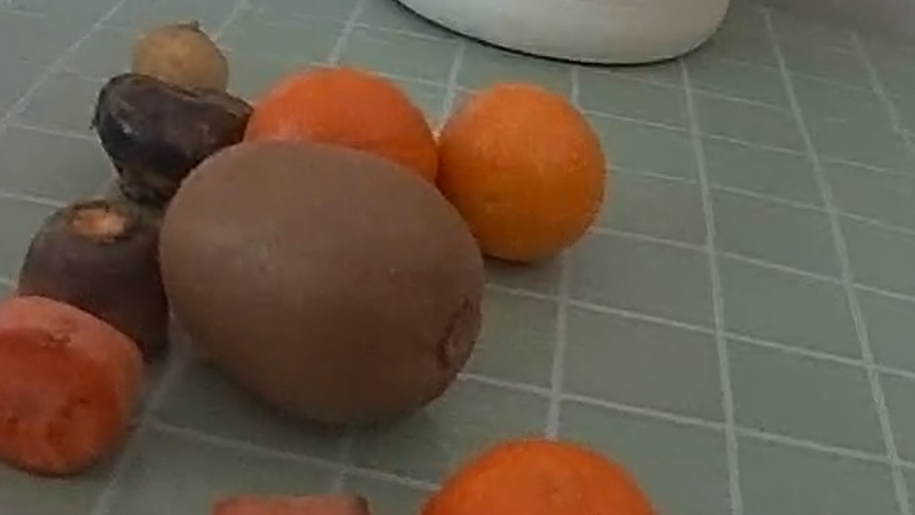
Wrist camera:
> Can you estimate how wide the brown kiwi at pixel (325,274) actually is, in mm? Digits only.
58
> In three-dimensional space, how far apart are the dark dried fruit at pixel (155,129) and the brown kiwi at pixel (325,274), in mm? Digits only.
81
